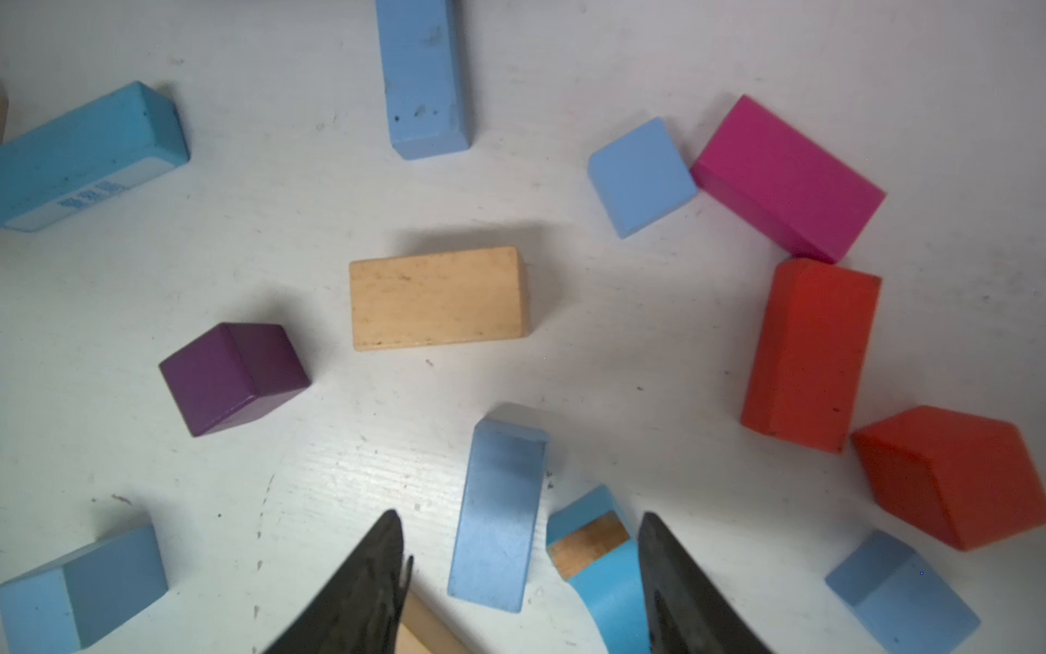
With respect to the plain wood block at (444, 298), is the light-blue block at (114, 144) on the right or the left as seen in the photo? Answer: left
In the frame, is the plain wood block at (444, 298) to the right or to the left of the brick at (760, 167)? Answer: left
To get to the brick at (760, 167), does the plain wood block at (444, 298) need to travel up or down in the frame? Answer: up
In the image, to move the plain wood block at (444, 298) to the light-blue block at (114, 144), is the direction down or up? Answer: up
